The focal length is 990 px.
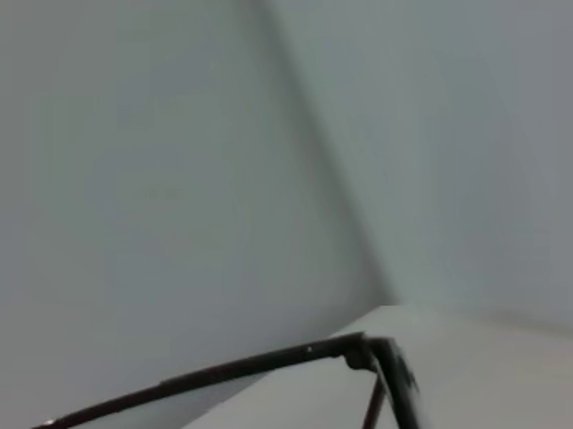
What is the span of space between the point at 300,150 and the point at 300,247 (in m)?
0.09

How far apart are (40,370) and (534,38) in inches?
17.66

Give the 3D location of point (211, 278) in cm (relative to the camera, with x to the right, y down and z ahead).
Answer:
(-6.4, 5.5, 84.6)

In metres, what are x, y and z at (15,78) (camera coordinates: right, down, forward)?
(-0.208, -0.105, 0.754)

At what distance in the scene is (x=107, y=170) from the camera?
0.79 m

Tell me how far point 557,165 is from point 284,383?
0.34m

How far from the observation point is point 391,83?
0.74m

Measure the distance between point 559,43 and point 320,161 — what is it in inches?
13.61

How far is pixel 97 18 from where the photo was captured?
780mm

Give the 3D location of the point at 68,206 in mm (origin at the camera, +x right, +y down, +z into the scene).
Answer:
(-172, -6, 780)

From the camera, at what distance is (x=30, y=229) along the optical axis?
76.8 centimetres

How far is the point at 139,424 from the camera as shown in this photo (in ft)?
2.70

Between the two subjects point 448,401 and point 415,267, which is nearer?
point 448,401

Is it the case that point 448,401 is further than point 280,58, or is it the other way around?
point 280,58

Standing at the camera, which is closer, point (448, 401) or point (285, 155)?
point (448, 401)

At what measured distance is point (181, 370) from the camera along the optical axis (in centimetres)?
83.8

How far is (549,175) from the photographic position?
63.6cm

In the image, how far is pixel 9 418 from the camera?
76.9cm

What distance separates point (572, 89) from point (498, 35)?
0.06 meters

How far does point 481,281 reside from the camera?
0.78m

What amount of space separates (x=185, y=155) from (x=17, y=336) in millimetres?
198
